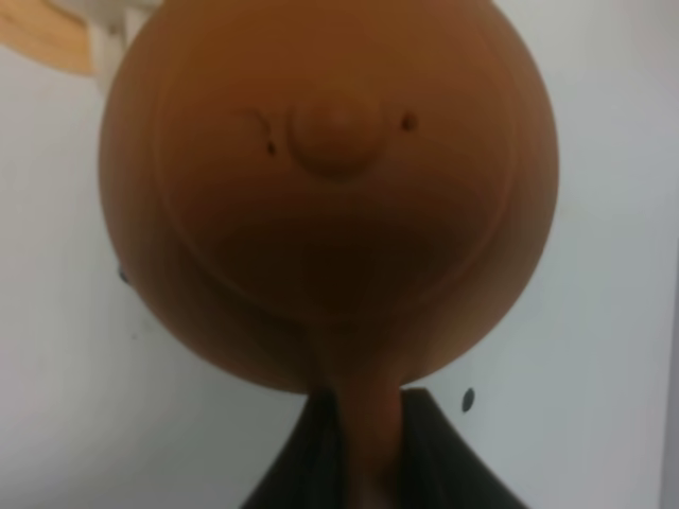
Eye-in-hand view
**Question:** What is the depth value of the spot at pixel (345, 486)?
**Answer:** 10.2 centimetres

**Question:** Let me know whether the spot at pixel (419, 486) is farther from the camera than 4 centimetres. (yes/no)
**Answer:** yes

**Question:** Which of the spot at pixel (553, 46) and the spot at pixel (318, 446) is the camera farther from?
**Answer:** the spot at pixel (553, 46)

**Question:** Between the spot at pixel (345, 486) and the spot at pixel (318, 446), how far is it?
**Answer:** 1.2 centimetres

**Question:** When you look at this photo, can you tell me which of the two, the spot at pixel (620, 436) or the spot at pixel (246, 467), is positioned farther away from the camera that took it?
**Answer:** the spot at pixel (620, 436)

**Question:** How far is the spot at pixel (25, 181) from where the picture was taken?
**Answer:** 15.7 centimetres

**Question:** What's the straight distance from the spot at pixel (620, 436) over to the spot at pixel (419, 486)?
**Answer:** 32.9 centimetres

